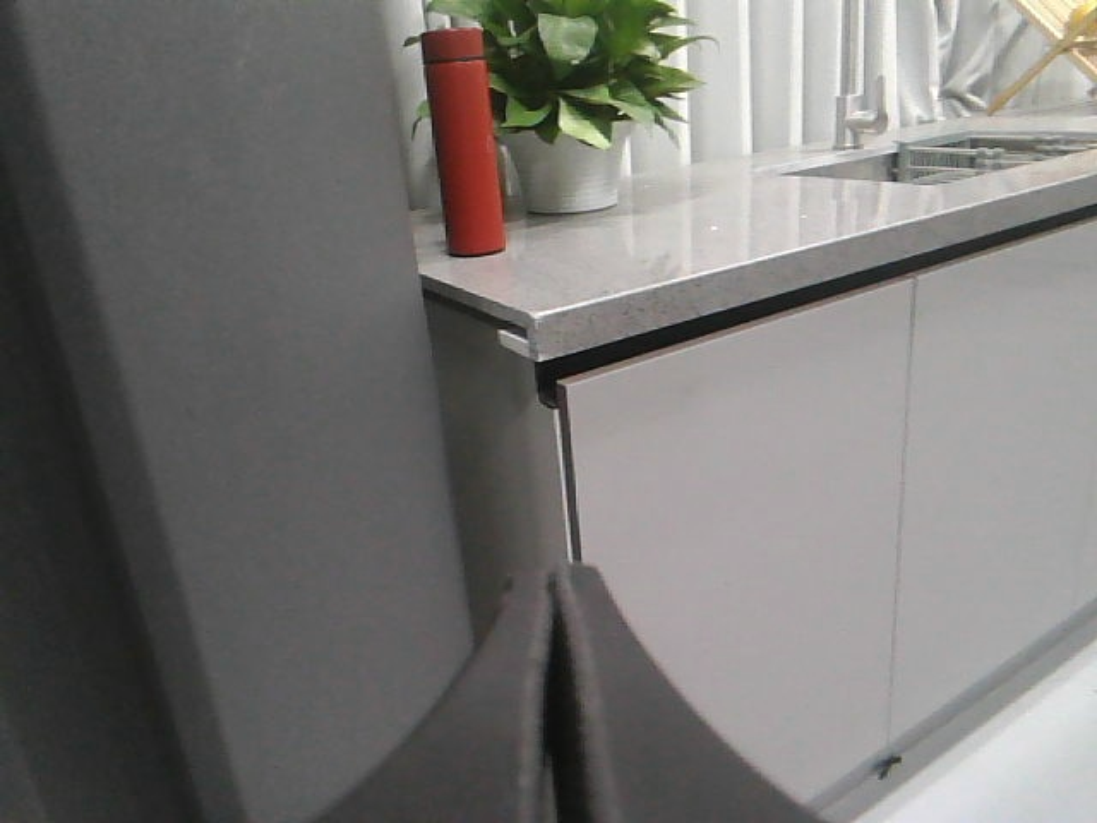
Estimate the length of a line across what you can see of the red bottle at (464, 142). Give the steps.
Real size ≈ 6.8 cm
Edge pixels: (435, 146), (496, 138)
Size in pixels = √((496 − 435)² + (146 − 138)²) = 62 px
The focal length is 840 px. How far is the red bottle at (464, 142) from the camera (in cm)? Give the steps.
Depth = focal length × real size / size in pixels = 840 × 6.8 / 62 = 92.1 cm
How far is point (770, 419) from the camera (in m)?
0.941
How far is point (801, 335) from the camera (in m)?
0.937
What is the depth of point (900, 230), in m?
0.902
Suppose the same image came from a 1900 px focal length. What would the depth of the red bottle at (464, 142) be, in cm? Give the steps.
Depth = focal length × real size / size in pixels = 1900 × 6.8 / 62 = 208.4 cm
